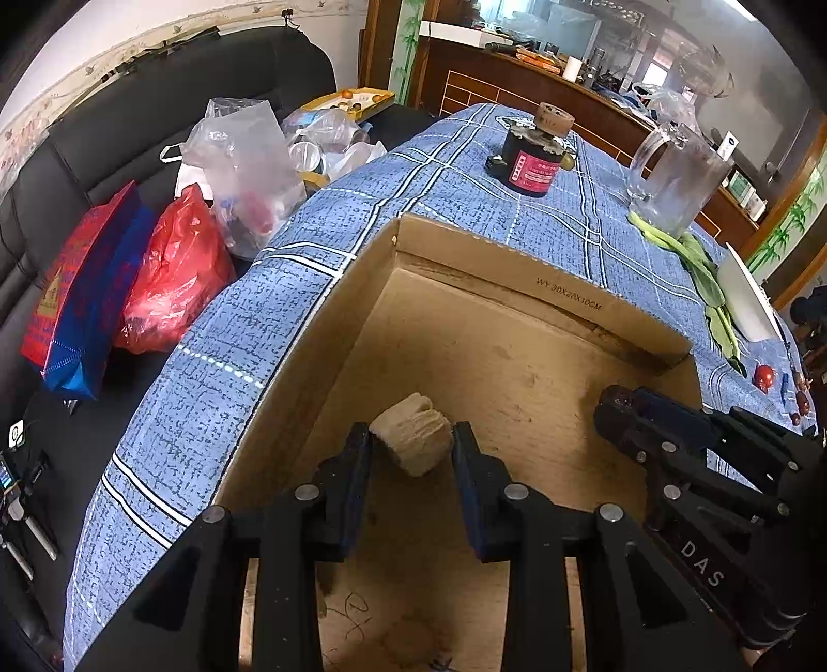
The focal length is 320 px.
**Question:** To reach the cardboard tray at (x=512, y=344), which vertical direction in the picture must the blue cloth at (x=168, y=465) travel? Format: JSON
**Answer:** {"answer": "up"}

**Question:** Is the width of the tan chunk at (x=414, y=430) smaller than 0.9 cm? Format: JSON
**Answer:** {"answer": false}

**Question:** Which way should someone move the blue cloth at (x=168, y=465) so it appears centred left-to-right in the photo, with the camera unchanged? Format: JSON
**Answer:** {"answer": "right"}

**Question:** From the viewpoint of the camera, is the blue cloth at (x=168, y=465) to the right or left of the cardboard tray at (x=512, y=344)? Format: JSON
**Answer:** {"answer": "left"}

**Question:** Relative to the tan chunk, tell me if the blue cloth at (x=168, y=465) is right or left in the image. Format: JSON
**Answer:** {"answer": "left"}

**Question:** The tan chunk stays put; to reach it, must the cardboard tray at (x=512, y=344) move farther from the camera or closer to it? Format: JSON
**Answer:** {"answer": "closer"}

